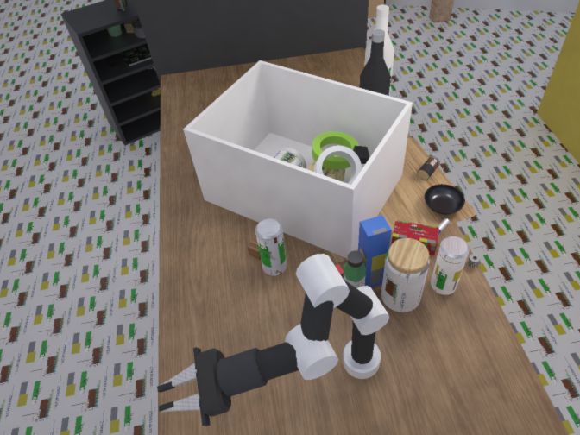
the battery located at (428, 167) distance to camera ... 1177 mm
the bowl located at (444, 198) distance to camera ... 1143 mm
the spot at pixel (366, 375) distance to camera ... 861 mm
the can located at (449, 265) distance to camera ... 896 mm
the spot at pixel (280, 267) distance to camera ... 1018 mm
